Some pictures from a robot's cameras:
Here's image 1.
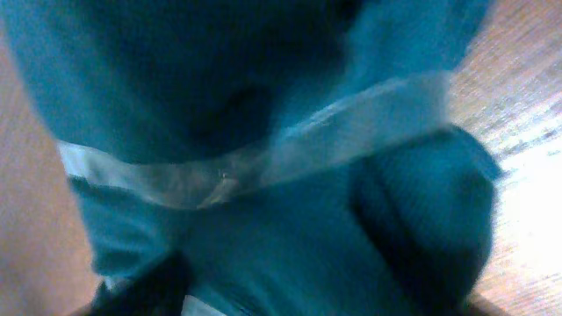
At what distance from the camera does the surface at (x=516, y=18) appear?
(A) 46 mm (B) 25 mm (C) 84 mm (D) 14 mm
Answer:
(C)
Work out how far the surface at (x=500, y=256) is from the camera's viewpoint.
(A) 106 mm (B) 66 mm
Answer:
(A)
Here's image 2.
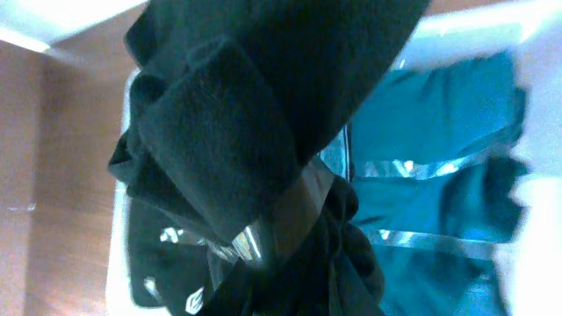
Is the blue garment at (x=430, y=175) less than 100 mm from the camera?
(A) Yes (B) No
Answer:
(B)
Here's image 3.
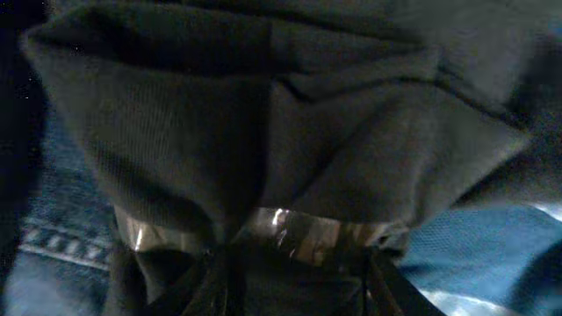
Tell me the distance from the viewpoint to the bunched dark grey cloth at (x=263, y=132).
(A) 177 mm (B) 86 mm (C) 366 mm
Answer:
(B)
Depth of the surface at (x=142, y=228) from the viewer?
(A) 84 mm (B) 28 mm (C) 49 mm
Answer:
(A)
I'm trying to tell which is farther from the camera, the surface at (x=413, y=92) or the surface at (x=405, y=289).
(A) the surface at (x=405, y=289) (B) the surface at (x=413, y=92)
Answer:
(B)
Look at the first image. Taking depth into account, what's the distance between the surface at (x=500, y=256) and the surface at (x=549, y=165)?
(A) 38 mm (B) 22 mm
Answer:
(A)
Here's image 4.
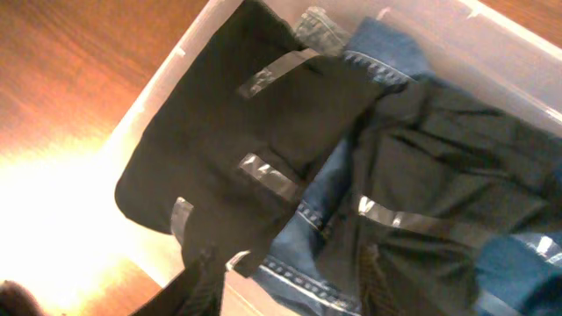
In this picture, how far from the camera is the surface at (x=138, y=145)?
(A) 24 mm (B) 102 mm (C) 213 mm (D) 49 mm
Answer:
(C)
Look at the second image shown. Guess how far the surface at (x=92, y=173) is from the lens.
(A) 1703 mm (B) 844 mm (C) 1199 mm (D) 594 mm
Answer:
(D)
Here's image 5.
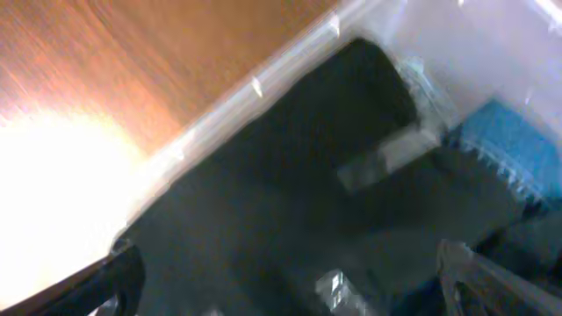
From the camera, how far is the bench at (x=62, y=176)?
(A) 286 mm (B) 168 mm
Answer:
(A)
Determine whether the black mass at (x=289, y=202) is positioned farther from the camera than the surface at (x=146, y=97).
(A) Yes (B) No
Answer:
(B)
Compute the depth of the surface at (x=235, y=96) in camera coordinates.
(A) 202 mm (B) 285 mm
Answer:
(B)
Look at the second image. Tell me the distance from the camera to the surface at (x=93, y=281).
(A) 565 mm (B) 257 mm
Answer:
(A)
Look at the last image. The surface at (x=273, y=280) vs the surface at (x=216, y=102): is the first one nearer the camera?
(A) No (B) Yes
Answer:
(B)
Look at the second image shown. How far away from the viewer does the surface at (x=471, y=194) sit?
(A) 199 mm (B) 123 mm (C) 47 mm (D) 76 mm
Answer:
(A)
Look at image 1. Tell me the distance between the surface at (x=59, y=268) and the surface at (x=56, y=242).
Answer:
25 mm
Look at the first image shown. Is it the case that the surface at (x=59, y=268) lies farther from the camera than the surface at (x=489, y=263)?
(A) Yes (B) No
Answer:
(A)
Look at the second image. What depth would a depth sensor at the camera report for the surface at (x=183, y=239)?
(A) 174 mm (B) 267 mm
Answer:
(B)
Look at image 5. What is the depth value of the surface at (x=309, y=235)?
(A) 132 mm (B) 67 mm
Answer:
(A)
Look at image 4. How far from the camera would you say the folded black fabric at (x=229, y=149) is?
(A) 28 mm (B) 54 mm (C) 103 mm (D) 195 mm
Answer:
(D)
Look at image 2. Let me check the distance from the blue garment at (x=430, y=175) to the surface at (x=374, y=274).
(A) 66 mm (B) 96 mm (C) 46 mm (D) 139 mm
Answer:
(D)
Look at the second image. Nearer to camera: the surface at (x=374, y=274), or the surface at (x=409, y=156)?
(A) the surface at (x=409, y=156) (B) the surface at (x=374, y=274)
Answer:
(B)
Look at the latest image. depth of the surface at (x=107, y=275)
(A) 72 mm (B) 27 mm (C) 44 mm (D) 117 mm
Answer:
(A)
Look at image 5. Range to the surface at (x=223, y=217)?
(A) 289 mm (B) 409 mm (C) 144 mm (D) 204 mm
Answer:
(C)
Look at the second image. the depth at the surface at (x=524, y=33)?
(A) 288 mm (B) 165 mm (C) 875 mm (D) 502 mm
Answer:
(B)
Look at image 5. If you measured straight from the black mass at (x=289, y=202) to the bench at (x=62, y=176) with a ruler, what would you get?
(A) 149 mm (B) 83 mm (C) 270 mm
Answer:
(C)
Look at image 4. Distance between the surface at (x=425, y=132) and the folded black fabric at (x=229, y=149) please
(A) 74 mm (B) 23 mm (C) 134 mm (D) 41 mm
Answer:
(C)
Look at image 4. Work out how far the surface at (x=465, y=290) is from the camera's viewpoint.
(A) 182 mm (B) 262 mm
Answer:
(A)
